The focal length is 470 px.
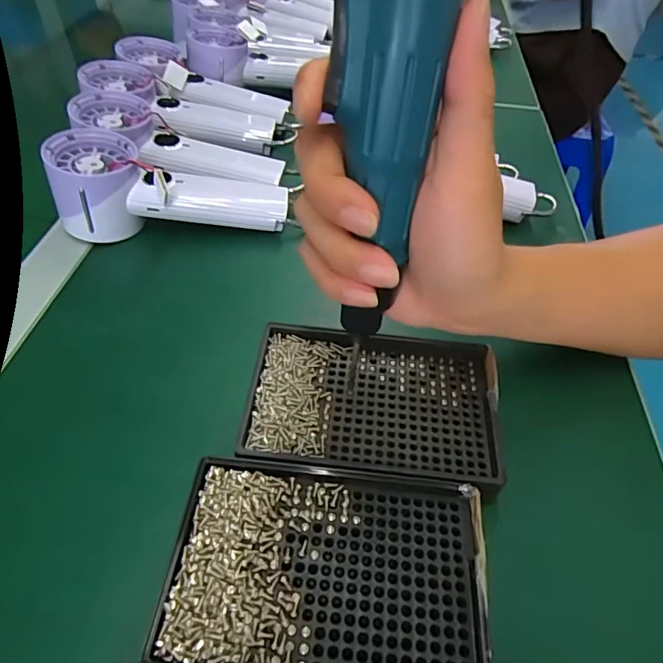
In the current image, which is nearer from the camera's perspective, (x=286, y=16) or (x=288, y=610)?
(x=288, y=610)

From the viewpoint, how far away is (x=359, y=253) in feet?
0.634

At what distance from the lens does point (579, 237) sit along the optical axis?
411 millimetres

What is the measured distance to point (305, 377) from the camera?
0.280m

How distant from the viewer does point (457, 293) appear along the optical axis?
209 millimetres

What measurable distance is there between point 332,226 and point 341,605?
0.162 m

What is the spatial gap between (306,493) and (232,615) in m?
0.061

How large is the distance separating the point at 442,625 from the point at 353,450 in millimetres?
88

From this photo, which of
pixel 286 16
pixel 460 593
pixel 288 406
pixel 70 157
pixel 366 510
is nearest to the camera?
pixel 460 593

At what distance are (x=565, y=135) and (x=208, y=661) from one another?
4.026 feet

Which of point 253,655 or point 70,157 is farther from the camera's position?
point 70,157

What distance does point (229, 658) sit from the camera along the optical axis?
0.610ft

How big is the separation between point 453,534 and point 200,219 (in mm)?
287

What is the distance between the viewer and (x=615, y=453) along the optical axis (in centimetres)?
28.6

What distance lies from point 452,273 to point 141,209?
0.866 feet

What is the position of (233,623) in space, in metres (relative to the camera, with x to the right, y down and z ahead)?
(-0.040, 0.121, 0.195)

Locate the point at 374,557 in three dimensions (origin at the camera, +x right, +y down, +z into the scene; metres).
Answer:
(0.020, 0.104, 0.217)

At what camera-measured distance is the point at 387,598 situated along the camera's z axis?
206mm

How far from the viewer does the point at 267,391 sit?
266 millimetres

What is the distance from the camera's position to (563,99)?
1020 mm

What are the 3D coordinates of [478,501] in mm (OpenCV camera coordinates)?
(71, 82, 228)

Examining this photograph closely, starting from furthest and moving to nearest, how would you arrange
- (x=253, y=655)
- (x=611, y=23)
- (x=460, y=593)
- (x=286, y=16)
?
(x=611, y=23) > (x=286, y=16) > (x=460, y=593) > (x=253, y=655)

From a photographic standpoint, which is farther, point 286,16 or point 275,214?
point 286,16
